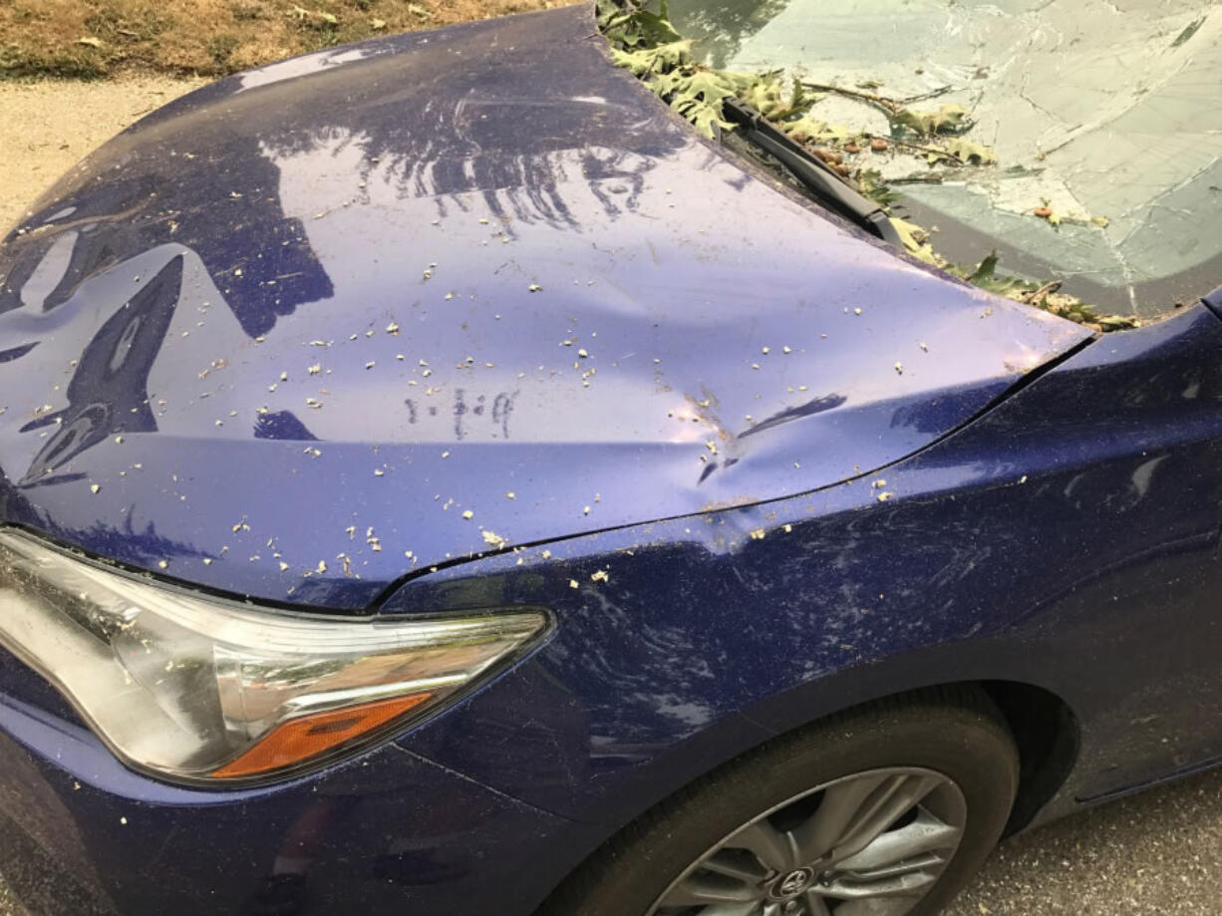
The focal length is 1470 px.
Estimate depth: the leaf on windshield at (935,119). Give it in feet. I'd estimate 7.9 feet.
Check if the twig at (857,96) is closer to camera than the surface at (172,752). No.
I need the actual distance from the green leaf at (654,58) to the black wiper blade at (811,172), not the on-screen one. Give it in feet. About 1.5 feet, straight-line.
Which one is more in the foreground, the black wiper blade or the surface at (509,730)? That would be the surface at (509,730).
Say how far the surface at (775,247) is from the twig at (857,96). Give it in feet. It's about 1.8 feet.
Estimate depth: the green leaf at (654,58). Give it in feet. The green leaf at (654,58) sits about 8.4 feet away.
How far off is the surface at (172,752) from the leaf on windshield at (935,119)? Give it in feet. It comes to 5.0 feet.
